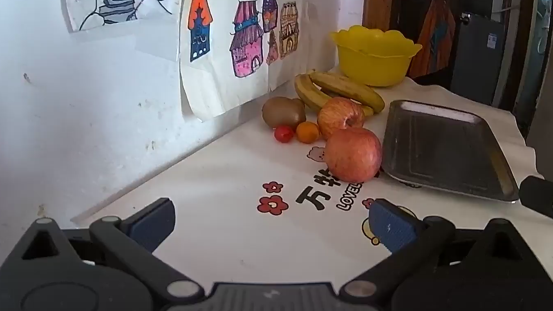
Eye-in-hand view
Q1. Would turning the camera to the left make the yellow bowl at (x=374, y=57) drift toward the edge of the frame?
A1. yes

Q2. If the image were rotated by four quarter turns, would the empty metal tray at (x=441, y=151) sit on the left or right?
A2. right

